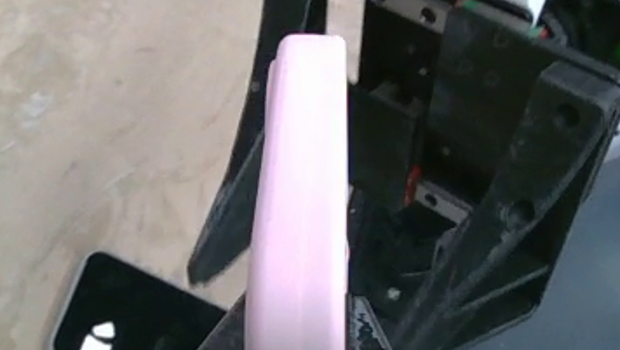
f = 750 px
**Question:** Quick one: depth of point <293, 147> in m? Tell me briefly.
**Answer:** 0.113 metres from the camera.

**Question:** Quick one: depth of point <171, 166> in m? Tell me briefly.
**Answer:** 0.496 metres from the camera.

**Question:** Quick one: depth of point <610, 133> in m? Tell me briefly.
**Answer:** 0.215 metres from the camera.

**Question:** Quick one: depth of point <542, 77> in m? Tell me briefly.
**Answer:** 0.212 metres from the camera.

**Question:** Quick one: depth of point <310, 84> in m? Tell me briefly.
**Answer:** 0.121 metres from the camera.

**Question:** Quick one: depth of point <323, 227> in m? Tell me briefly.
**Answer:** 0.105 metres from the camera.

